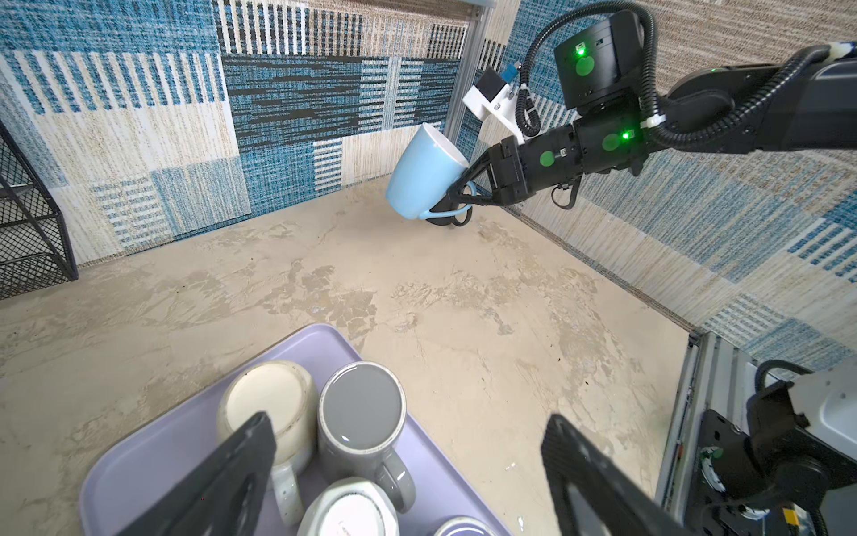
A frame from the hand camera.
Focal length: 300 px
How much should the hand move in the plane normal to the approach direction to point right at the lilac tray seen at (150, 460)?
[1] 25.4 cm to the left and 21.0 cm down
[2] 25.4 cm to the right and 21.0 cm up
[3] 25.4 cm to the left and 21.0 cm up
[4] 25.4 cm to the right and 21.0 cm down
[1] 25.4 cm to the left and 21.0 cm down
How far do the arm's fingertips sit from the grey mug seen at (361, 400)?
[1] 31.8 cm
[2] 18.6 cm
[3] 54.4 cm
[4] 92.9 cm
[2] 18.6 cm
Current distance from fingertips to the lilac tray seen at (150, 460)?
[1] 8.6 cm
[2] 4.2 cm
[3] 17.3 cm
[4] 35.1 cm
[4] 35.1 cm
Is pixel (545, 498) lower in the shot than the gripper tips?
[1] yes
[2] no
[1] yes
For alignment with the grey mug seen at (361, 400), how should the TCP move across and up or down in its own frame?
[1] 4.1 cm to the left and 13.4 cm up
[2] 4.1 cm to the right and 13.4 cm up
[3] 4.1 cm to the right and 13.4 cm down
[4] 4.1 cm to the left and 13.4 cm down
[4] 4.1 cm to the left and 13.4 cm down
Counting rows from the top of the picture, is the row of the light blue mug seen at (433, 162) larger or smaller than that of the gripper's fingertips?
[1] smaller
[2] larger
[1] smaller
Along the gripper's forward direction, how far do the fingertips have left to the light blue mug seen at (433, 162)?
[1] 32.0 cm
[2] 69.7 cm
[1] 32.0 cm
